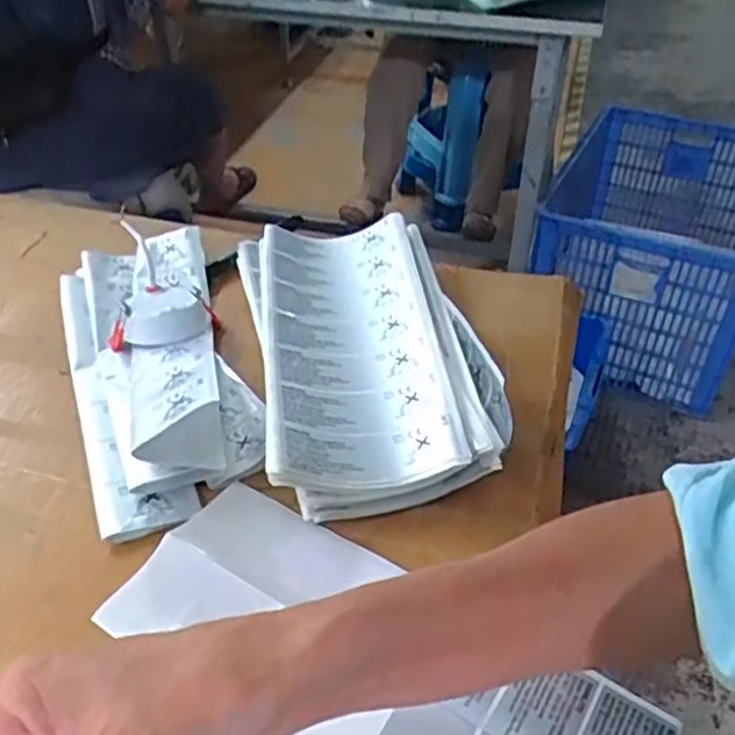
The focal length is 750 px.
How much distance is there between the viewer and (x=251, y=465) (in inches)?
20.08

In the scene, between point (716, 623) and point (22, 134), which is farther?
point (22, 134)

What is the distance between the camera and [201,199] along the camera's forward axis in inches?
84.26

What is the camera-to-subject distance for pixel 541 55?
5.014 ft

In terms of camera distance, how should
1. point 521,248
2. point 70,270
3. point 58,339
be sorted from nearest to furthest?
point 58,339, point 70,270, point 521,248

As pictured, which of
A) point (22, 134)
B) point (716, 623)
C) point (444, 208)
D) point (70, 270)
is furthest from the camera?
point (444, 208)

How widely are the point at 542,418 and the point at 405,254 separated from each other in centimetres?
19.2

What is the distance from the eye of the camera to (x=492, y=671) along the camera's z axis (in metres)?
0.293

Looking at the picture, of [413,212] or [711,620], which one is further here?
[413,212]

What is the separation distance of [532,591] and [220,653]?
0.403 ft

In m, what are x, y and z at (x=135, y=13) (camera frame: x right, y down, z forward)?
(-0.406, -0.620, 1.316)

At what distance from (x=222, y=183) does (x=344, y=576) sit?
1.895m

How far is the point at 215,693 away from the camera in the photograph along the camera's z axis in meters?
0.223

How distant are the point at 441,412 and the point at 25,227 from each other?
51.0 centimetres

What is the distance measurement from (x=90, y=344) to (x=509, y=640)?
0.444 metres

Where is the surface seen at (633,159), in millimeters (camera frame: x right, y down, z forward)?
(804, -628, 2276)

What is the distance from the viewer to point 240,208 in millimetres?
2203

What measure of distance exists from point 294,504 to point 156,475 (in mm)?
92

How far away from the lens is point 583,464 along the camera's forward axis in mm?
1620

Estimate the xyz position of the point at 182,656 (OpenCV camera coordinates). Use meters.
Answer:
(-0.057, 0.089, 0.232)

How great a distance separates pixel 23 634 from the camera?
16.38 inches

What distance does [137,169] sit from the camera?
154.6cm
